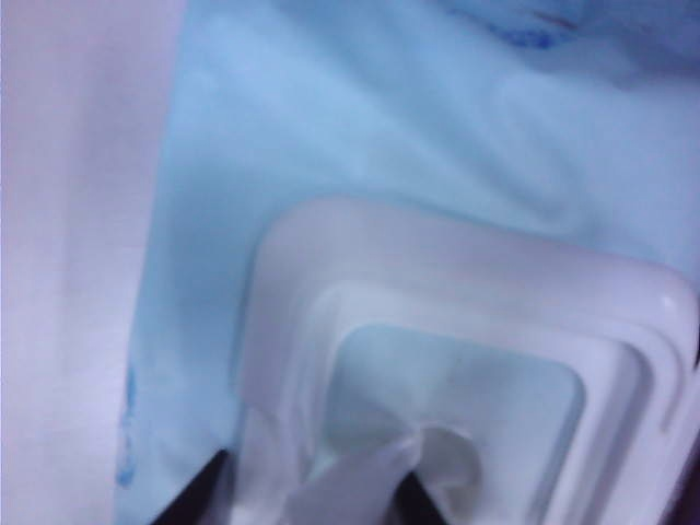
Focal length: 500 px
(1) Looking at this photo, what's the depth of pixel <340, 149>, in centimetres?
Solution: 11.7 cm.
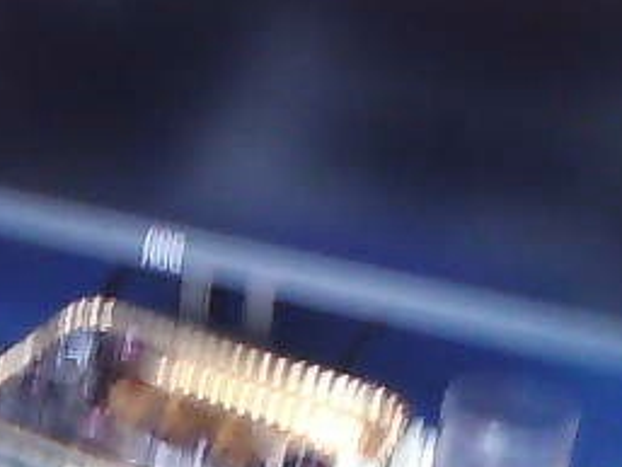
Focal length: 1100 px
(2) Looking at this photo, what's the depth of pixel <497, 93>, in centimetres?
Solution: 51.4 cm.
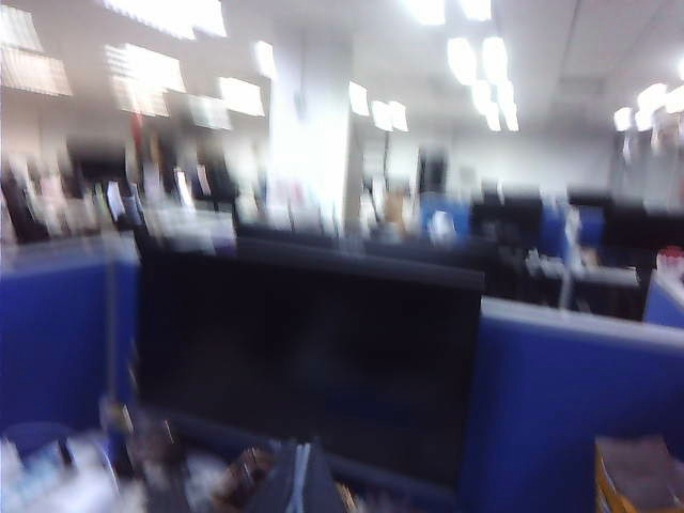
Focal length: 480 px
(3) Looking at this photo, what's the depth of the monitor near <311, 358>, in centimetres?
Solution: 79.8 cm.
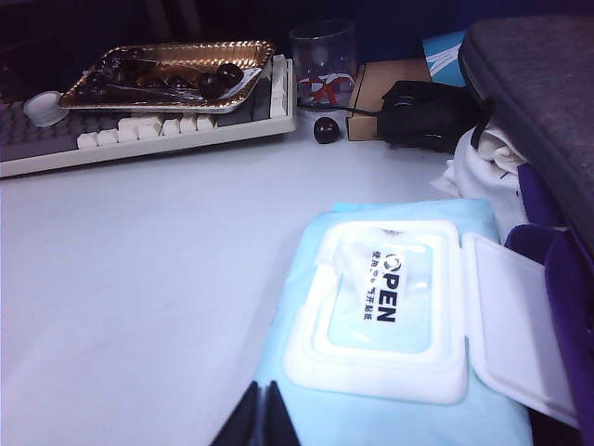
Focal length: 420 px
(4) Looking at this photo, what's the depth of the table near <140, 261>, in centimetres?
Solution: 34.8 cm.
